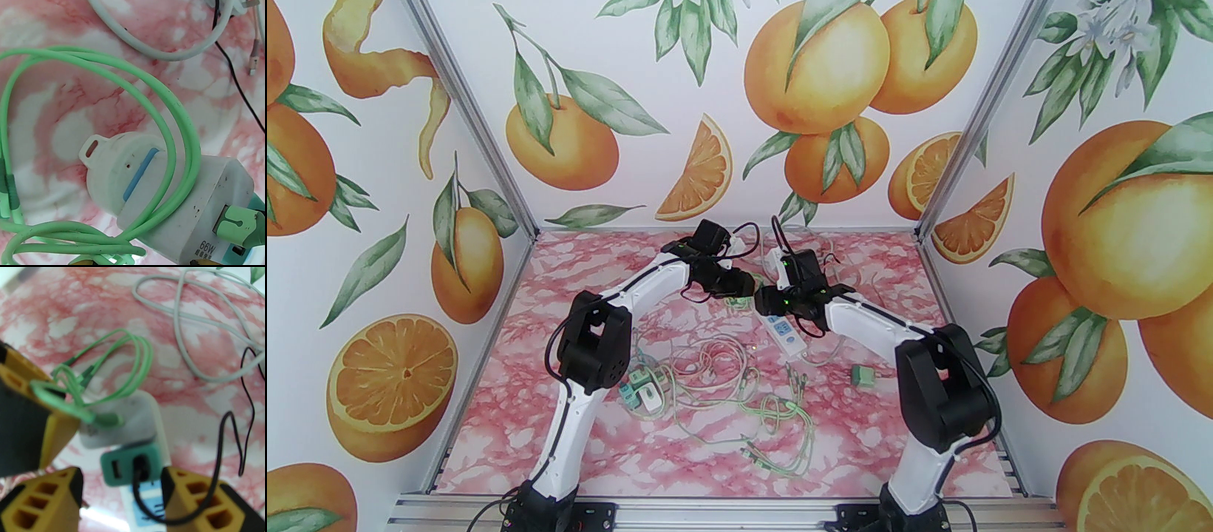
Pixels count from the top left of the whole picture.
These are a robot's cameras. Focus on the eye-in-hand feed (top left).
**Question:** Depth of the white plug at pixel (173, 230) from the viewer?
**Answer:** 93 mm

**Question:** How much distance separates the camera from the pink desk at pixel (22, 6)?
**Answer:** 130 mm

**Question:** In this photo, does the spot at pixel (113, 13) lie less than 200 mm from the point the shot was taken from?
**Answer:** yes

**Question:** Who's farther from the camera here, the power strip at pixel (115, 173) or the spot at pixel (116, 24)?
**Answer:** the spot at pixel (116, 24)

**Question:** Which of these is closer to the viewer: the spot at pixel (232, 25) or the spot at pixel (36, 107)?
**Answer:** the spot at pixel (36, 107)

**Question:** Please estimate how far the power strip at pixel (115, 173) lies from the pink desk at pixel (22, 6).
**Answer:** 113 mm

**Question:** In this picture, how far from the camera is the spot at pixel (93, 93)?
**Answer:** 154 mm

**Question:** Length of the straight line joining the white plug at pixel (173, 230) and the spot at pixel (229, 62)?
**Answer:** 178 mm

